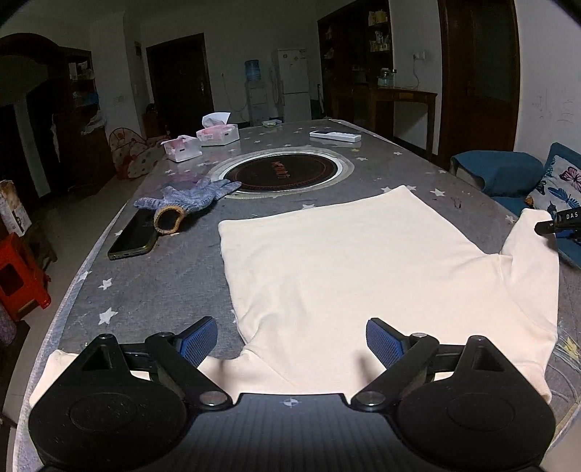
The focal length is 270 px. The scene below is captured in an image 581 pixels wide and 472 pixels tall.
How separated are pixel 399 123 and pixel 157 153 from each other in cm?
297.8

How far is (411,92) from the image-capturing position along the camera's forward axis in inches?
75.03

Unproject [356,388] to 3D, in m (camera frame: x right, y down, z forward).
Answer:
(0.042, 0.087, 0.158)

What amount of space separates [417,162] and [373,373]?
0.526 m

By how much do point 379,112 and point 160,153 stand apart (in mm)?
2810

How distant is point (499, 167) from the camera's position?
93.5 centimetres

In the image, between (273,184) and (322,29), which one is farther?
(322,29)

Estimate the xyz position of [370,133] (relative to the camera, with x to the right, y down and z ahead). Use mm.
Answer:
(257, -399, 792)

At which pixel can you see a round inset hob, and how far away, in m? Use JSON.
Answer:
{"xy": [281, 172], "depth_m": 0.537}

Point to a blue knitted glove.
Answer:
(189,202)

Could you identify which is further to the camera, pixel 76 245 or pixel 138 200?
pixel 76 245

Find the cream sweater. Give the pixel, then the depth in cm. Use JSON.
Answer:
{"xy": [348, 268], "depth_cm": 26.2}

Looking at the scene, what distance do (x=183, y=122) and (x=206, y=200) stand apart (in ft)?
15.406

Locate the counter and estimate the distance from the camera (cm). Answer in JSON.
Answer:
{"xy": [170, 279], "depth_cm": 28.2}

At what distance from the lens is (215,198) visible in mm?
437

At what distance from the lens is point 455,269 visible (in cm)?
24.3

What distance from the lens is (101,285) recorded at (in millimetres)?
281

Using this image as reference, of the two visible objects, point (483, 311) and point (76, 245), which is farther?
point (76, 245)

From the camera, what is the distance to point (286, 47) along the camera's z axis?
371.9cm

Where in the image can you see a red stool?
(21, 275)

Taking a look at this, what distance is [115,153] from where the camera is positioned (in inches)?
126.73

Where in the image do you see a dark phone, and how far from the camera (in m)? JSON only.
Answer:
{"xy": [134, 236], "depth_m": 0.354}

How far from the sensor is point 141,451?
0.036 metres
